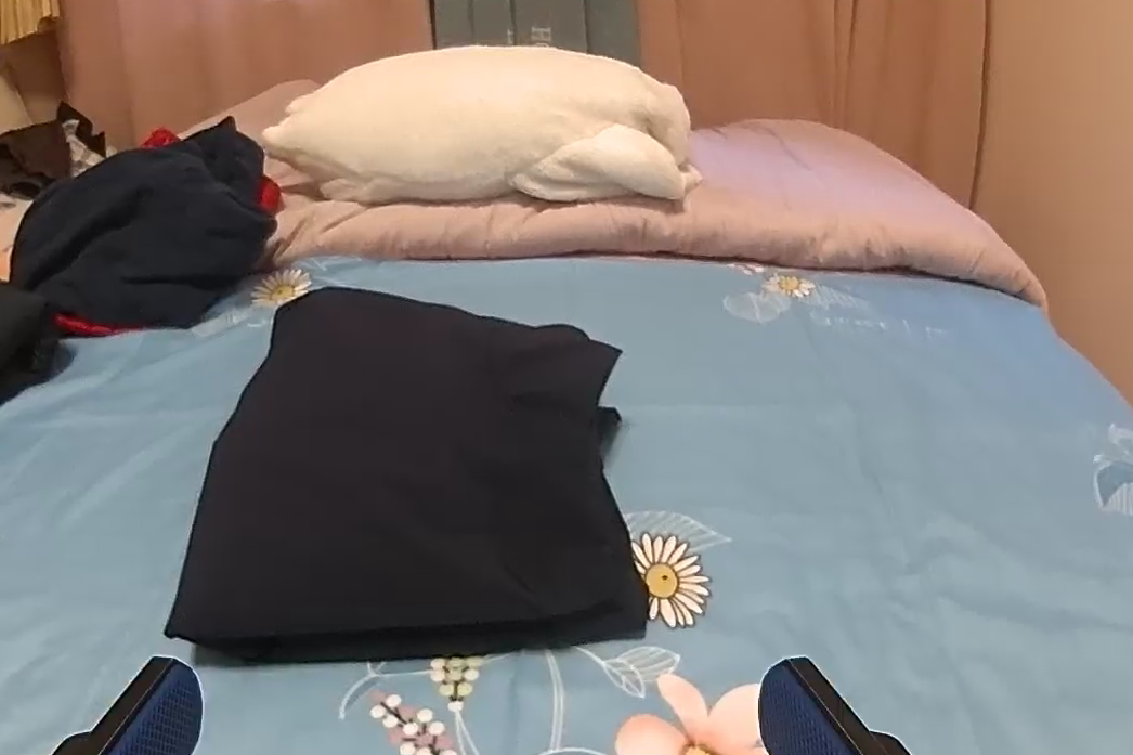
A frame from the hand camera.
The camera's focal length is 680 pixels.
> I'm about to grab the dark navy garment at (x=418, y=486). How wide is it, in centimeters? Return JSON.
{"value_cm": 24.5}
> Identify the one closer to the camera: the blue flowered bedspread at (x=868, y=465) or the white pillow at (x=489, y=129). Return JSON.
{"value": "blue flowered bedspread"}
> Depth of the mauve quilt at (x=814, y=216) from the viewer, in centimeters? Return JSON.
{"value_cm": 66.6}
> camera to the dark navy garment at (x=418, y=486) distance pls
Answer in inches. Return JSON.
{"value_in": 15.5}
